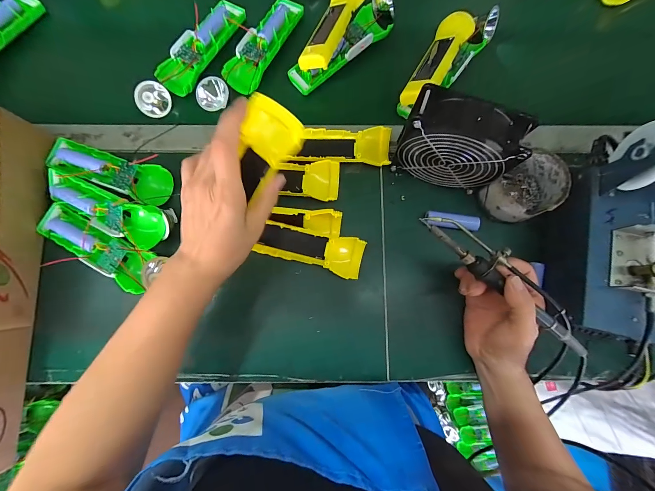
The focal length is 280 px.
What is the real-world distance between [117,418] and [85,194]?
0.263 metres

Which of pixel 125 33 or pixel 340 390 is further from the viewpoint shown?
pixel 125 33

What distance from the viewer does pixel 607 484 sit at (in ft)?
3.087

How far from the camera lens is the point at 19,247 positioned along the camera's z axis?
1.099 ft

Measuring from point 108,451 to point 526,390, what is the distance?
38.8 centimetres

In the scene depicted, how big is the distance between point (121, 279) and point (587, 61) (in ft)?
3.009

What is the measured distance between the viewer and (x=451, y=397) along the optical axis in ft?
3.024

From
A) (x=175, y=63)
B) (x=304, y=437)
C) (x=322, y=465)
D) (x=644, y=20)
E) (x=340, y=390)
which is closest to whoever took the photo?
(x=322, y=465)

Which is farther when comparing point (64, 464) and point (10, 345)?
point (10, 345)

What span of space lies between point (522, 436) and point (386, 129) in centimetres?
38.7

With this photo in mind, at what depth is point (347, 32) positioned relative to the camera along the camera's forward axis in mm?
405

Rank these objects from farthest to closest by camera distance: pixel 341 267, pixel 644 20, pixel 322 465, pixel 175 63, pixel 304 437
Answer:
pixel 644 20
pixel 175 63
pixel 341 267
pixel 304 437
pixel 322 465

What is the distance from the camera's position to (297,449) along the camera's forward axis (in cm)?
19.5

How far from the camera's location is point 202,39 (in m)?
0.400

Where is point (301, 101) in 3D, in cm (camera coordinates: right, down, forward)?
(-4.4, -24.2, 47.6)

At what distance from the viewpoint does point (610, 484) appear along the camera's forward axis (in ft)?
3.068

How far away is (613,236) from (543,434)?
8.73 inches

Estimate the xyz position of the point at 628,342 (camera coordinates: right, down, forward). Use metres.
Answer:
(0.337, 0.108, 0.318)

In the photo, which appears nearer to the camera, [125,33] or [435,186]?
[435,186]

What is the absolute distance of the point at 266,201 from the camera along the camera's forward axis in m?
0.274

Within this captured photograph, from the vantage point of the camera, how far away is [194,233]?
25.8 cm

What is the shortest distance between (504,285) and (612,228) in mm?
143

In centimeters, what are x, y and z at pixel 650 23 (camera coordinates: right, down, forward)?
(55.3, -38.2, 48.6)
